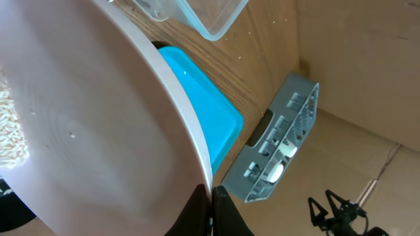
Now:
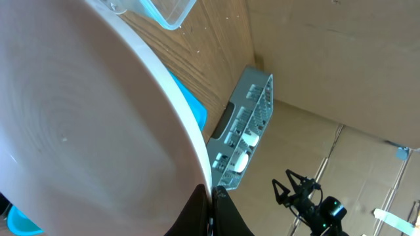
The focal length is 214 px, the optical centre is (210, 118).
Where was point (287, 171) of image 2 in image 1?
[327, 192]
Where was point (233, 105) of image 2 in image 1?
[272, 114]
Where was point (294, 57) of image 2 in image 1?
[346, 66]
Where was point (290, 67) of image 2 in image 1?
[340, 76]
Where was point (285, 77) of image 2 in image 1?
[333, 86]
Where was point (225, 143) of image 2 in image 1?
[260, 152]
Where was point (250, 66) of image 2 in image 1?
[294, 73]
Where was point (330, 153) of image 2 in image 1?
[380, 175]
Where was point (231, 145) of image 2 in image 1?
[265, 154]
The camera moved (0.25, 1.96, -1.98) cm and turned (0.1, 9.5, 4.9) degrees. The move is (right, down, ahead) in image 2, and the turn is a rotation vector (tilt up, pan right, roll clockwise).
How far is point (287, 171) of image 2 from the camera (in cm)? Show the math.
Match in image 1: (327, 192)
Lens distortion: small
Without the rotation = (327, 192) rotated by (-0.1, -9.5, -4.9) degrees = (290, 179)
Shift in y = 179 − 171 = 8 px, too small to triangulate
Depth ≈ 71.0 cm
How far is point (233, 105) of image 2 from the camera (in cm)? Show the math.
Match in image 1: (272, 114)
Lens distortion: small
Without the rotation = (272, 114) rotated by (-0.1, -9.5, -4.9) degrees = (234, 111)
Shift in y = 111 − 105 = 6 px, too small to triangulate
Depth ≈ 79.8 cm
